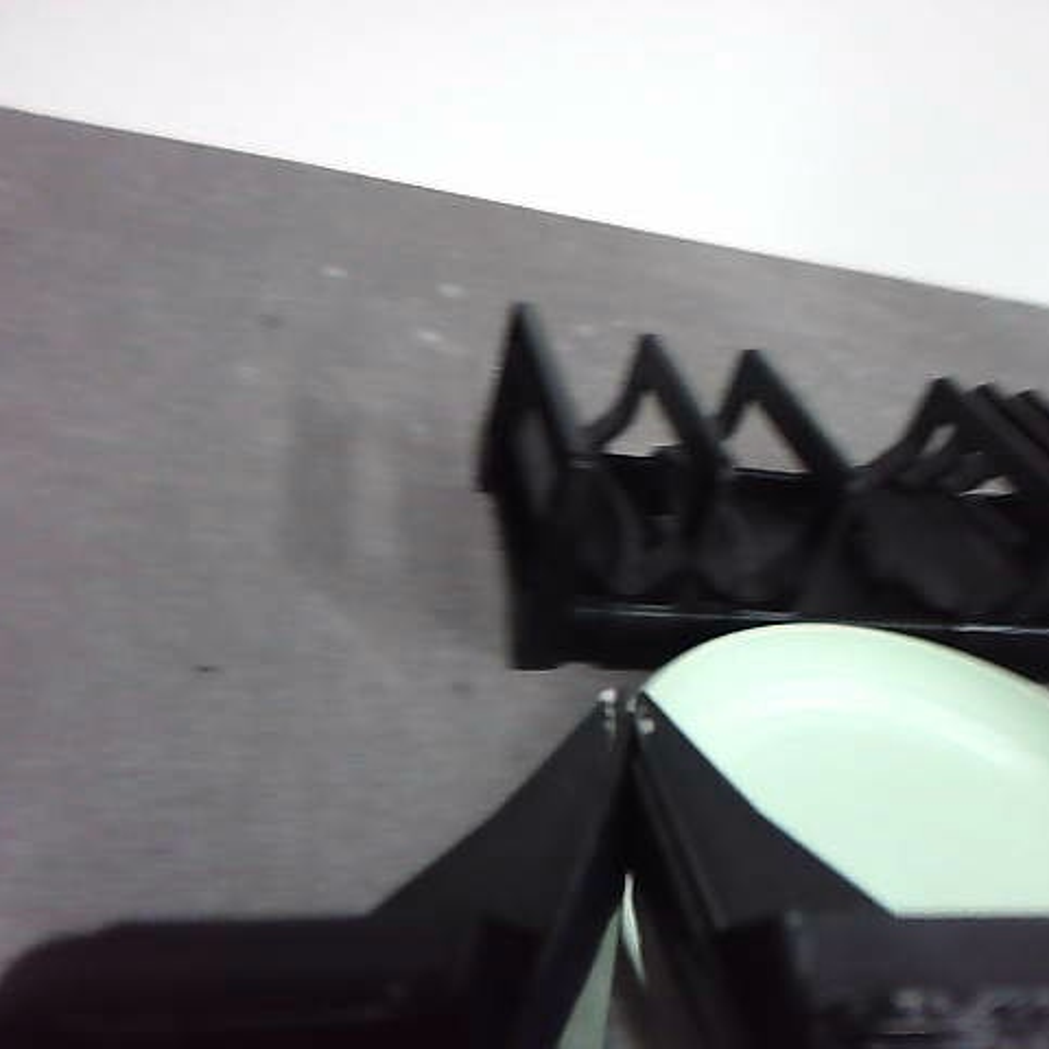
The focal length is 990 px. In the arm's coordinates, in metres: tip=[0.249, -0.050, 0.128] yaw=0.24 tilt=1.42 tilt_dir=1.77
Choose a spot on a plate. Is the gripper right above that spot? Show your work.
Plate: pixel (951, 785)
Where the gripper would land: below the image
Gap right in the image ≈ 0.140 m
Gap up in the image ≈ 0.141 m
Image right, in the arm's axes = (cos(yaw), sin(yaw)) = (cos(0.24), sin(0.24)) = (0.971, 0.238)
Image up, in the arm's axes = (-sin(yaw), cos(yaw)) = (-0.238, 0.971)
Move = gap right × image right + gap up × image up = 0.140 × (0.971, 0.238) + 0.141 × (-0.238, 0.971) = (0.102, 0.170) m
Target = tip + move = (0.249, -0.050) + (0.102, 0.170) = (0.351, 0.120) m
Distance to move = √(0.102² + 0.170²) = 0.198 m
Lined up (within 0.02 m)? 0.198 ≥ 0.02, so no
